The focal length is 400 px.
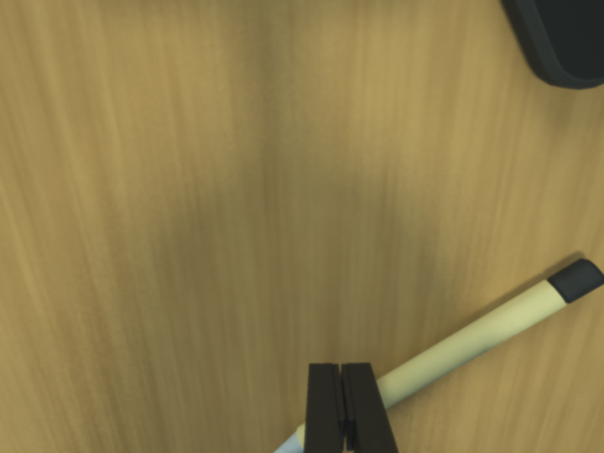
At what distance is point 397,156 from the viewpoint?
0.091 m

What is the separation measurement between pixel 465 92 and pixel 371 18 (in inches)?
1.01

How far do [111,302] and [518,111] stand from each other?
0.361 ft

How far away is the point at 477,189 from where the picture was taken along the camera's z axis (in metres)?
0.094

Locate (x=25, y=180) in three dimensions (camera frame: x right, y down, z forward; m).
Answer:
(-0.064, -0.011, 0.093)

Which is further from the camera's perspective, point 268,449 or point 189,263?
point 268,449

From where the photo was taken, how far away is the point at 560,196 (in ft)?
0.313

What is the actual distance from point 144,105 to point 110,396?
87mm

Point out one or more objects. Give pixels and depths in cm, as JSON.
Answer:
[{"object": "pen", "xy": [480, 336], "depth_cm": 10.3}]

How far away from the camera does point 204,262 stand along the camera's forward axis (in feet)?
0.334

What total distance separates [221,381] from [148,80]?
8.4cm

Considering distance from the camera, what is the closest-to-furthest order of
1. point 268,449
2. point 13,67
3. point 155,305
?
point 13,67, point 155,305, point 268,449

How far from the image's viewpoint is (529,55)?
80 millimetres

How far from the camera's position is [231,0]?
79 millimetres

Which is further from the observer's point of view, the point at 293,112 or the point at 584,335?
the point at 584,335

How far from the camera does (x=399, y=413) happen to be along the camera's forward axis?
0.123 m

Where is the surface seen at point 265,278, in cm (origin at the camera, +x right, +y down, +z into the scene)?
(-0.9, 1.3, 10.4)

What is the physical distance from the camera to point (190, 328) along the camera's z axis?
11.0 centimetres
